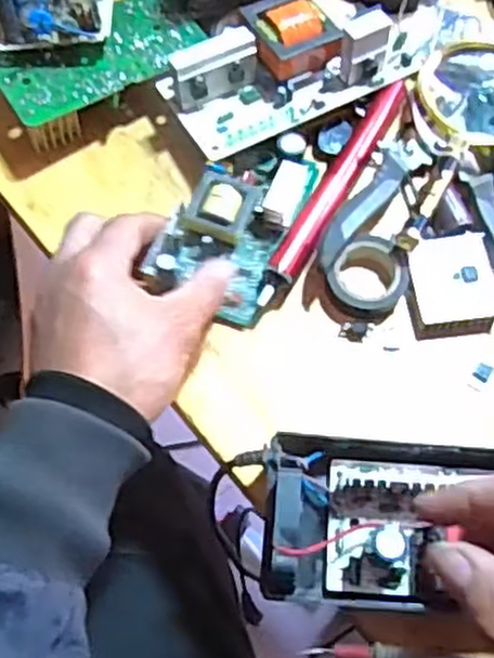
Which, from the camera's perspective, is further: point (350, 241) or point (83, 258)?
point (350, 241)

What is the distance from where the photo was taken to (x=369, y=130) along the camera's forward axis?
0.500m

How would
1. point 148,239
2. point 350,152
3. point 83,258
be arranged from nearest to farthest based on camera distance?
point 83,258
point 148,239
point 350,152

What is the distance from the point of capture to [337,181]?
48.9cm

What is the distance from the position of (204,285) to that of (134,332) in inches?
2.22

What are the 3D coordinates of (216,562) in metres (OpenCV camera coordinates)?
(-0.022, 0.165, 0.565)

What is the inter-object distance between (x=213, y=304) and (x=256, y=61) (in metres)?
0.180

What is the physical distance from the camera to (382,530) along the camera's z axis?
0.385 m

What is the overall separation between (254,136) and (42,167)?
0.143 m

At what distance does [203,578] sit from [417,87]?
1.200ft

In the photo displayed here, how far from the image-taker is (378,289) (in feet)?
1.529

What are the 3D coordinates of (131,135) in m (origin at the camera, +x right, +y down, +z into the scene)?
(-0.077, -0.130, 0.526)

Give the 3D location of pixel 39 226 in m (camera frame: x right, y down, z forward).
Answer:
(-0.130, -0.065, 0.496)

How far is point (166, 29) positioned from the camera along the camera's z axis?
519 mm

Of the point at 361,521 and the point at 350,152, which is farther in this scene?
the point at 350,152

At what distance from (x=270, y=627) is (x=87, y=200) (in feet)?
1.902

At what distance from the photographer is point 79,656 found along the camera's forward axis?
354 millimetres

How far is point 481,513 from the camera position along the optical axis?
0.987 ft

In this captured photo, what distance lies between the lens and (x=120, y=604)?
53.1 cm

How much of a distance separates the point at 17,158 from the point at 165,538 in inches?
11.11

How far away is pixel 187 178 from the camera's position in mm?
516

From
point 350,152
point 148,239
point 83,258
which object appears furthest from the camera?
point 350,152

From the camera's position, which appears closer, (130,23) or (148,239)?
(148,239)
